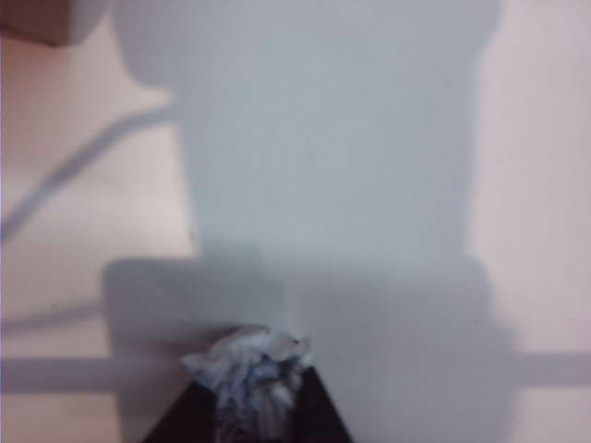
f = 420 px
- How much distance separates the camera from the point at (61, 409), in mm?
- It's 116 mm away.
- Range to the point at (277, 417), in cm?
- Estimated at 8.0 cm.
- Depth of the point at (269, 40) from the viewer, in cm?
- Depth: 9.3 cm.
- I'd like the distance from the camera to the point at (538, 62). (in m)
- Somewhere near 0.096 m.
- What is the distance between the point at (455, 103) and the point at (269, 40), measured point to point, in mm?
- Close to 45 mm.
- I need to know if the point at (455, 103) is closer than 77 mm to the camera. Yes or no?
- no
